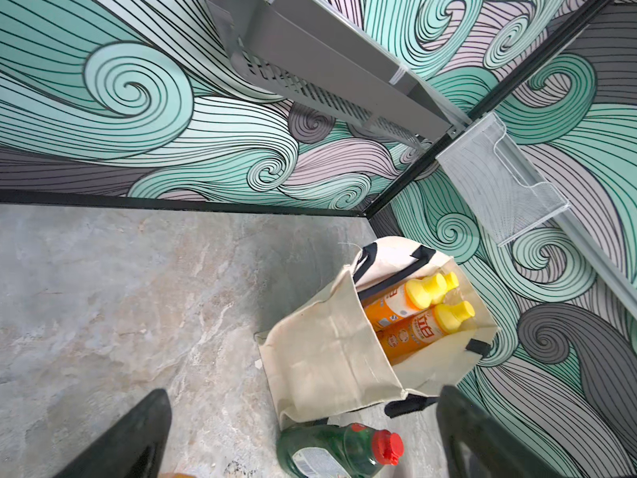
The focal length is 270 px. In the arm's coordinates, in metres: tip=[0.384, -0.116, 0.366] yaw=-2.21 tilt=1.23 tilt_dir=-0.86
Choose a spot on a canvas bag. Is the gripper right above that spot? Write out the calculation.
Canvas bag: at (330, 374)
Going straight down, the gripper lands at: (151, 460)
Error right in the picture ~ 0.166 m
Error up in the picture ~ 0.081 m
Picture right, in the arm's axes = (cos(yaw), sin(yaw)) = (cos(-2.21), sin(-2.21)) = (-0.597, -0.803)
Picture up, in the arm's axes = (-sin(yaw), cos(yaw)) = (0.803, -0.597)
Move = error right * picture right + error up * picture up = 0.166 * (-0.597, -0.803) + 0.081 * (0.803, -0.597) = (-0.034, -0.182) m
Target = tip + move = (0.384, -0.116) + (-0.034, -0.182) = (0.350, -0.298) m
Length of the move = sqrt((-0.034)**2 + (-0.182)**2) = 0.185 m
Lined up (within 0.02 m)? 0.185 >= 0.02, so no
